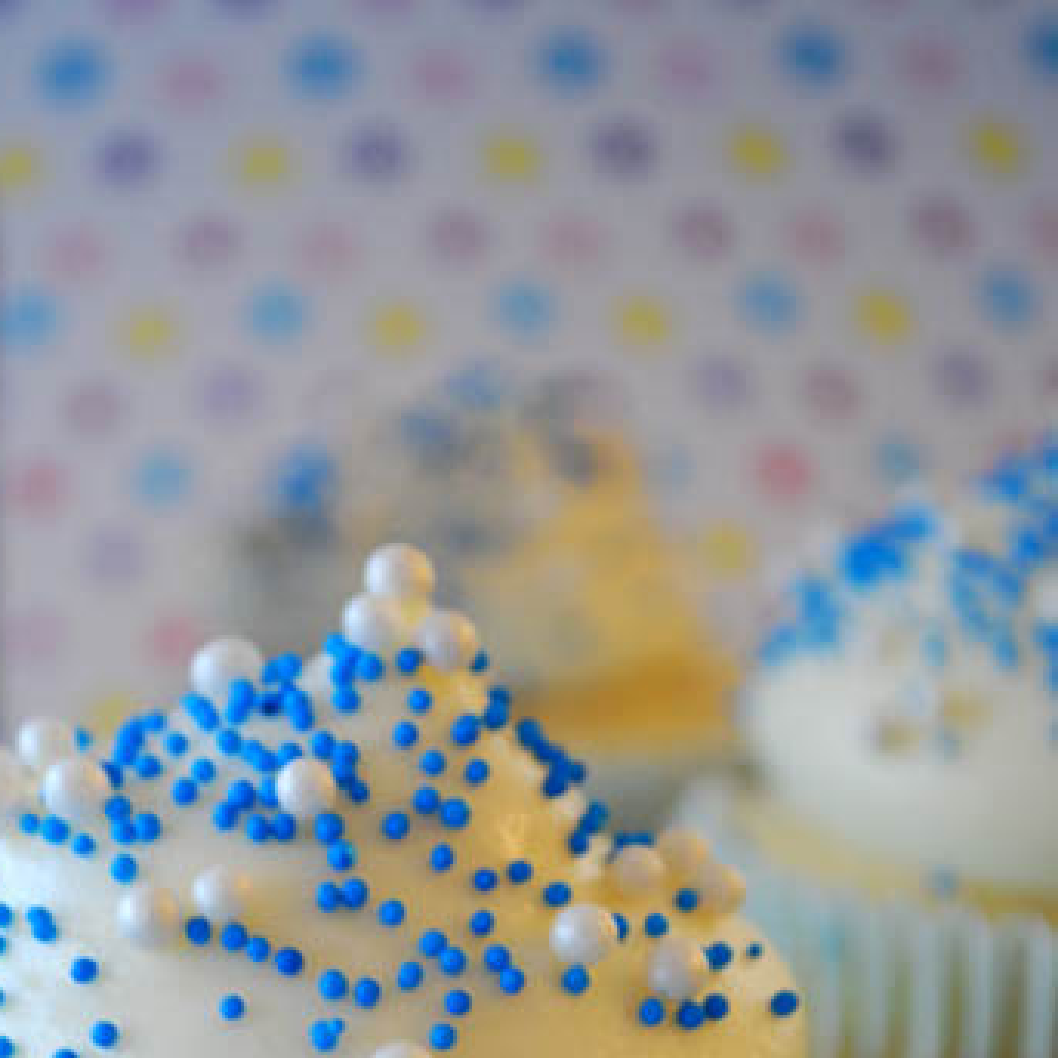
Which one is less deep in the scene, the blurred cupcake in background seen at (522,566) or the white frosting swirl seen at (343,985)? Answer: Pretty sure it's the white frosting swirl.
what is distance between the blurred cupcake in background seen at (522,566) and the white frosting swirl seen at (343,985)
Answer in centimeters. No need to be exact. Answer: Straight line: 19 centimeters.
